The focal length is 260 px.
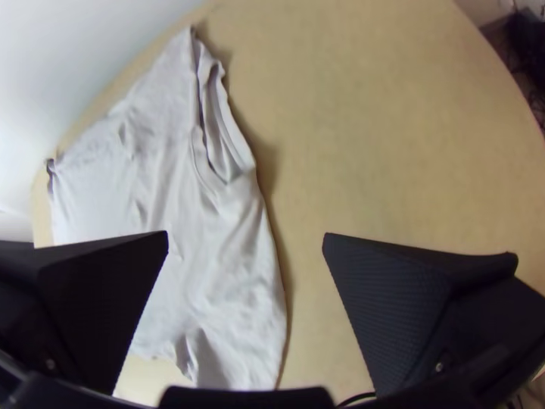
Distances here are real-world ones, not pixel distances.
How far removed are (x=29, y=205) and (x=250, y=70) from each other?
116.2 centimetres

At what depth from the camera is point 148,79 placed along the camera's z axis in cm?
39.0

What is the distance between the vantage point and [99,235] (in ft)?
1.383

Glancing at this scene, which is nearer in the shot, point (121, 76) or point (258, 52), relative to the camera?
point (258, 52)

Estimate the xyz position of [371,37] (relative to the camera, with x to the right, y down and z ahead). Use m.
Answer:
(0.126, -0.195, 0.250)

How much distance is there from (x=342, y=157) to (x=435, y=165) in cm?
10.2

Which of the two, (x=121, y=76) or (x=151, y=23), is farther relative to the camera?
(x=121, y=76)

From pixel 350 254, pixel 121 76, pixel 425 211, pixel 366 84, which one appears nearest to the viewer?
pixel 350 254

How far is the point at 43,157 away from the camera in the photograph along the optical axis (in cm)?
57.8

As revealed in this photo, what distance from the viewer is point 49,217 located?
21.55 inches

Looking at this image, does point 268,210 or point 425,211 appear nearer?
point 425,211

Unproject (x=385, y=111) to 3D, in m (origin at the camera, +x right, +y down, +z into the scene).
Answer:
(0.123, -0.094, 0.246)

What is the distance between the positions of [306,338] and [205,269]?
0.502 feet

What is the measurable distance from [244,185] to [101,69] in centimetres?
45.5

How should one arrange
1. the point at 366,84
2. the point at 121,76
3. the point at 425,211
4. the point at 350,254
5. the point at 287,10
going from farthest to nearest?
the point at 121,76
the point at 287,10
the point at 366,84
the point at 425,211
the point at 350,254

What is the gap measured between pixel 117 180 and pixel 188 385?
1.221 feet

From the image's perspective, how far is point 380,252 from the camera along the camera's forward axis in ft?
0.242

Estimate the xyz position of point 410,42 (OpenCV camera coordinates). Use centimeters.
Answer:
(17.0, -18.3, 23.1)

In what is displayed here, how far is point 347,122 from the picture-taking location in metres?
0.263

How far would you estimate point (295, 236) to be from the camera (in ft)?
0.917

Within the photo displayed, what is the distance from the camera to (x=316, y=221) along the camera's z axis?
272 millimetres

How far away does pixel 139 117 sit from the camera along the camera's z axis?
392mm

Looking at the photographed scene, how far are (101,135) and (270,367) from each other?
0.525m
